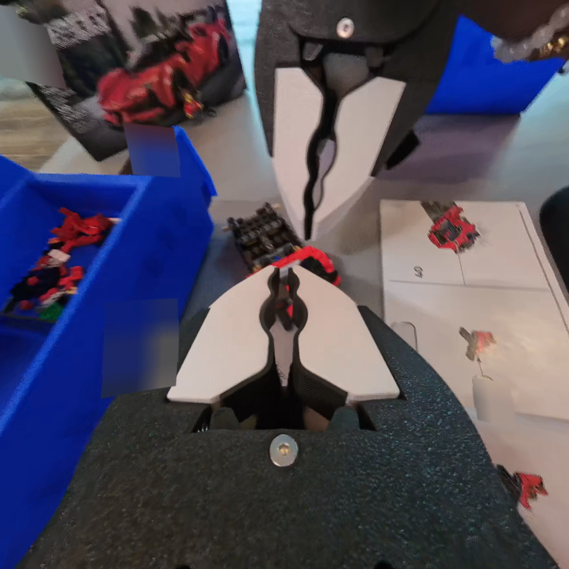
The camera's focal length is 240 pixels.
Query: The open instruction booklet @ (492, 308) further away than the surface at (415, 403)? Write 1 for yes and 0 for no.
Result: 1
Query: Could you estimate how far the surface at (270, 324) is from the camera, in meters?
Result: 0.11 meters
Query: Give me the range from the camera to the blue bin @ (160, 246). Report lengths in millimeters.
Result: 162 millimeters
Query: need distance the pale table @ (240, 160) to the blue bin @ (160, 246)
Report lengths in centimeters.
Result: 21 centimeters
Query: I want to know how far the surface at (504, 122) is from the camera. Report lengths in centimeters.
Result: 28 centimeters
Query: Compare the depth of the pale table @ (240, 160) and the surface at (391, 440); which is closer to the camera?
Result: the surface at (391, 440)
